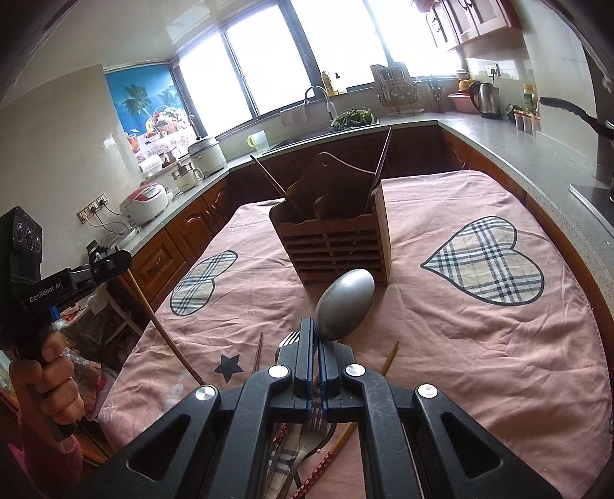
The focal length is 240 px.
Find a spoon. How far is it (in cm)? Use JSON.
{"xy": [344, 304], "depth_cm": 9.9}
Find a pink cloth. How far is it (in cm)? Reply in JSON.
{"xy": [467, 338], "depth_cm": 21.8}
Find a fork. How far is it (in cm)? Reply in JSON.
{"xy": [312, 430], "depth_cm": 20.4}
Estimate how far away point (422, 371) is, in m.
0.212
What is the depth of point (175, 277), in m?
1.145
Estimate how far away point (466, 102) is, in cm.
104.9
